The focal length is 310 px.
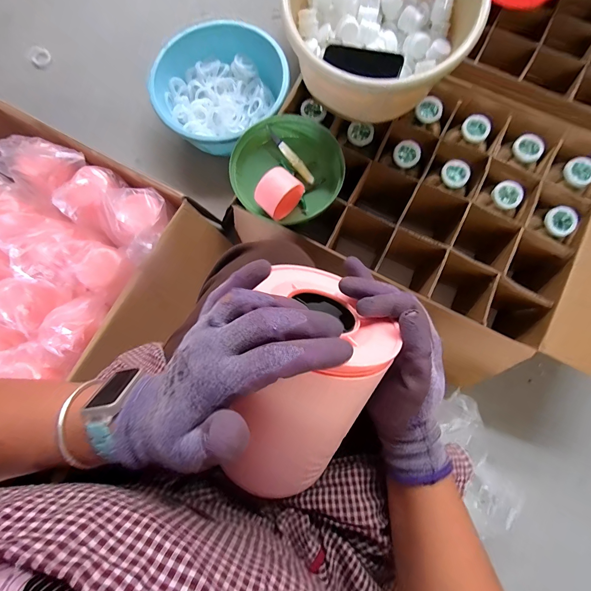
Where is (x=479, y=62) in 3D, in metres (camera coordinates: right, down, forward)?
(0.423, -0.535, 0.729)

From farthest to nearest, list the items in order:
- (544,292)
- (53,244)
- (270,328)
1. (544,292)
2. (53,244)
3. (270,328)

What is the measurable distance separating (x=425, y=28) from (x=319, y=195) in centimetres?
38.6

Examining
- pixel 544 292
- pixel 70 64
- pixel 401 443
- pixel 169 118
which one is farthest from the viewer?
pixel 70 64

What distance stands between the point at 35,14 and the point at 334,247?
3.917 ft

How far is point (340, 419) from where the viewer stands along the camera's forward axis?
24.6 centimetres

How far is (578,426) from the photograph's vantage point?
2.282 feet

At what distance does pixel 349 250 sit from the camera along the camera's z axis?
82.1 cm

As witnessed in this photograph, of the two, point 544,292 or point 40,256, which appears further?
point 544,292

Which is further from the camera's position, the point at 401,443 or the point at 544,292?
the point at 544,292

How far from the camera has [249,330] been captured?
0.184 metres

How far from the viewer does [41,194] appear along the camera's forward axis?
659 mm

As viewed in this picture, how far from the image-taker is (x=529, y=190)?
2.182 ft

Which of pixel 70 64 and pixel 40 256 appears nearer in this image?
pixel 40 256

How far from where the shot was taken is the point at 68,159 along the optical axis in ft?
1.984

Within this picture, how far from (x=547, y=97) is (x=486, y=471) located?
0.828m

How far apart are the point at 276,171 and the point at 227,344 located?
49.8 cm

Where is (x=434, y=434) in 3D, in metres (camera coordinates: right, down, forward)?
(0.117, 0.117, 0.264)

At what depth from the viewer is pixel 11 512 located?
6.62 inches

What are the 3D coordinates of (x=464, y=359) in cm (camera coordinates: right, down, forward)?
(37.9, 14.3, 70.8)

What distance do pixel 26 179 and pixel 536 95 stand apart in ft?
3.589

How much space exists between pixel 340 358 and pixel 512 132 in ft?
2.501

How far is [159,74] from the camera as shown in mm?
830
